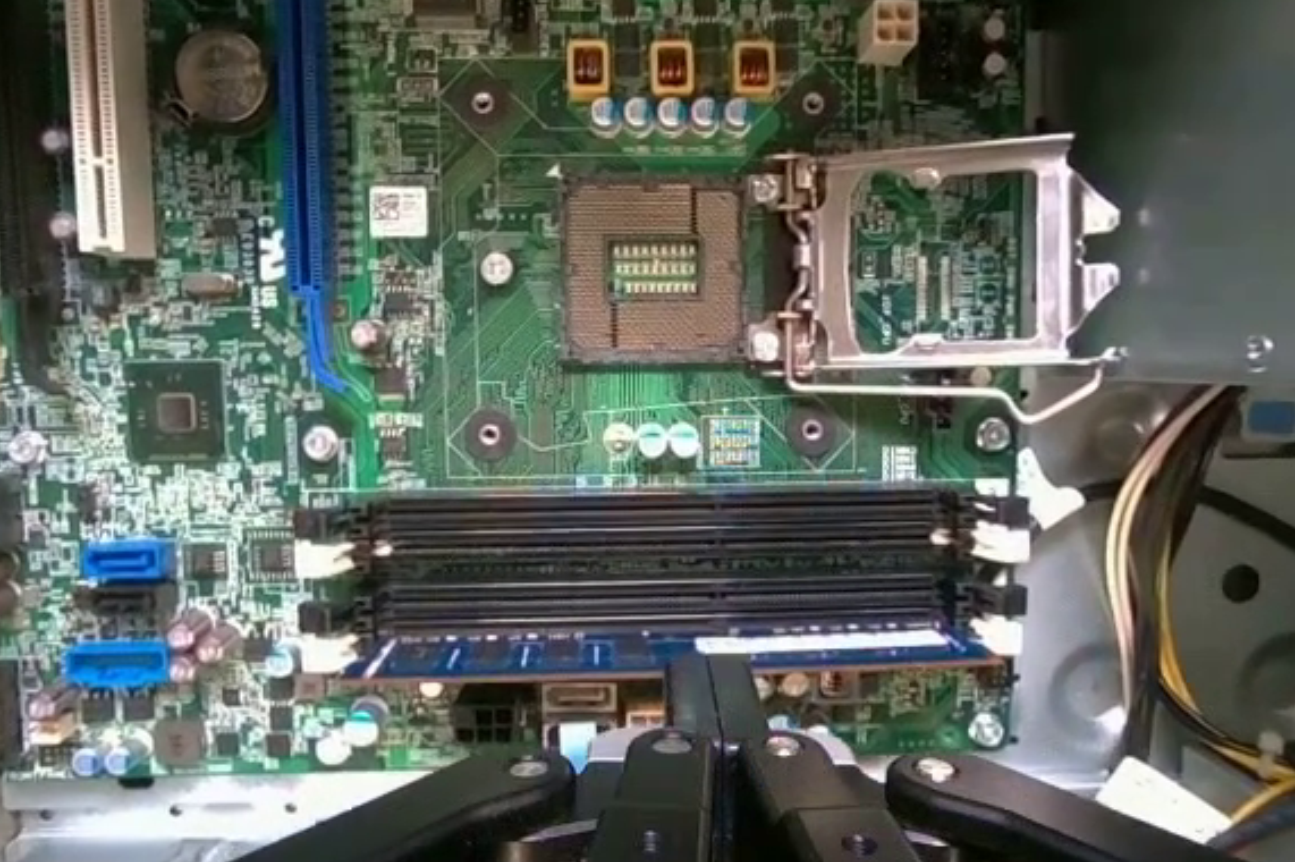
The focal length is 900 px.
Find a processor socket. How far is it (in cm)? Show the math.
Pixel: (656, 271)
Edge pixels: (653, 180), (653, 361)
Apparent size = 361 − 180 = 181 px
Physical size ≈ 4.1 cm
Depth = focal length × physical size / apparent size = 900 × 4.1 / 181 = 20.4 cm
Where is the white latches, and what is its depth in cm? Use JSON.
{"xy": [1001, 634], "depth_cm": 19.6}
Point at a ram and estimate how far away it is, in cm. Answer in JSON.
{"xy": [506, 658], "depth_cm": 19.5}
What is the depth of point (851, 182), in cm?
19.7
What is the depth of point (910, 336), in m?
0.208
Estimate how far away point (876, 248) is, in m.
0.206
